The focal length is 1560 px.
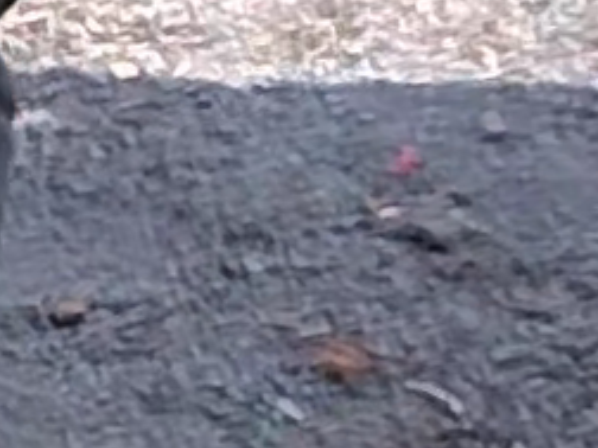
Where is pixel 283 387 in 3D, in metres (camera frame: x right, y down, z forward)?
(-0.010, 0.099, 0.952)

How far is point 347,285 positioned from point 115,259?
0.154m

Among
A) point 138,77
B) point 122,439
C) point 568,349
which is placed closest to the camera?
point 122,439

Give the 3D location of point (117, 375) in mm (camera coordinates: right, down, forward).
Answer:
(-110, 93, 945)

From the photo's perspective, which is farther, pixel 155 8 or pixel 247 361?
pixel 155 8

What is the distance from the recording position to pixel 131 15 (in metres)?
1.326

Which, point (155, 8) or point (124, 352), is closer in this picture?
point (124, 352)

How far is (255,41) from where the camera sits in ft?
4.340

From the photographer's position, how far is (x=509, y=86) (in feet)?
4.226

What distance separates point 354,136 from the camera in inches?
47.44

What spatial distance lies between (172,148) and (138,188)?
6.7 cm

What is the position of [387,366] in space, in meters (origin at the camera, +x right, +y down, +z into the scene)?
(0.054, 0.088, 0.981)

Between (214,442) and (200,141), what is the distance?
12.93 inches

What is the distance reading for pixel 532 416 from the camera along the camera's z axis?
3.146 ft

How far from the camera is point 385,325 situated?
3.299 ft

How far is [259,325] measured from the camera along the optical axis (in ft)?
3.260

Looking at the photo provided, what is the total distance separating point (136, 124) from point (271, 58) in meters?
0.167

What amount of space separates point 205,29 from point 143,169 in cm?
23.9

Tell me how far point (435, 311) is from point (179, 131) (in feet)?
0.875

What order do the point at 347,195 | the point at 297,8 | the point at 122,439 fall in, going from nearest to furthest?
the point at 122,439 → the point at 347,195 → the point at 297,8

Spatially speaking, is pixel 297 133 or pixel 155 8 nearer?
pixel 297 133

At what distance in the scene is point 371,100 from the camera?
1.253 metres

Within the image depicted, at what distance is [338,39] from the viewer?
52.08 inches
